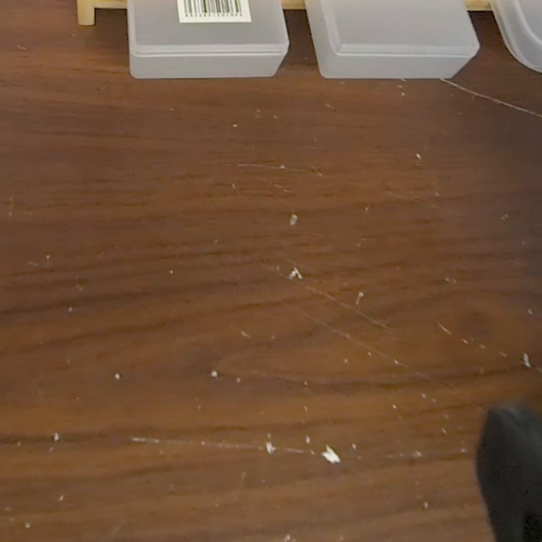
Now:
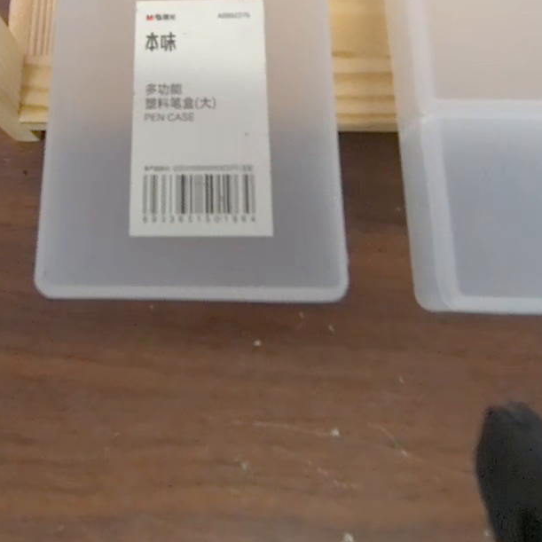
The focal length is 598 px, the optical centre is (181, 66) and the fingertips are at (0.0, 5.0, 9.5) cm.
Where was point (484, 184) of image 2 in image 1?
[347, 3]
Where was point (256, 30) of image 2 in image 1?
out of view
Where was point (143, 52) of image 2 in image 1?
out of view
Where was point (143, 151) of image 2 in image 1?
out of view
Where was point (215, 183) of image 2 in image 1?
out of view
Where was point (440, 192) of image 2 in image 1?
[327, 7]
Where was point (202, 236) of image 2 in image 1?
[216, 22]
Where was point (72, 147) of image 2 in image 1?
out of view
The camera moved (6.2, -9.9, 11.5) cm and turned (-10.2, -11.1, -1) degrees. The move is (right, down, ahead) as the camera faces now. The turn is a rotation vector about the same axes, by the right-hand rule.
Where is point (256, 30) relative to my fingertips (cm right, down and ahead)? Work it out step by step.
Match in image 1: out of view, so can't triangulate
Depth ≈ 14.9 cm
Right of the camera = (x - centre x) × depth / focal length = (256 - 181) × 14.9 / 598 = 1.9 cm
Down from the camera = (y - centre y) × depth / focal length = (30 - 66) × 14.9 / 598 = -0.9 cm
From the fingertips = (right, down, depth) - fingertips = (1.9, -0.9, 14.9) - (0.0, 5.0, 9.5) = (1.9, -5.9, 5.4) cm
Between the fingers? no
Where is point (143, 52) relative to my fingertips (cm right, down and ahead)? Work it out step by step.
Match in image 1: out of view, so can't triangulate
Depth ≈ 14.9 cm
Right of the camera = (x - centre x) × depth / focal length = (143 - 181) × 14.9 / 598 = -0.9 cm
Down from the camera = (y - centre y) × depth / focal length = (52 - 66) × 14.9 / 598 = -0.3 cm
From the fingertips = (right, down, depth) - fingertips = (-0.9, -0.3, 14.9) - (0.0, 5.0, 9.5) = (-0.9, -5.3, 5.4) cm
Between the fingers? no
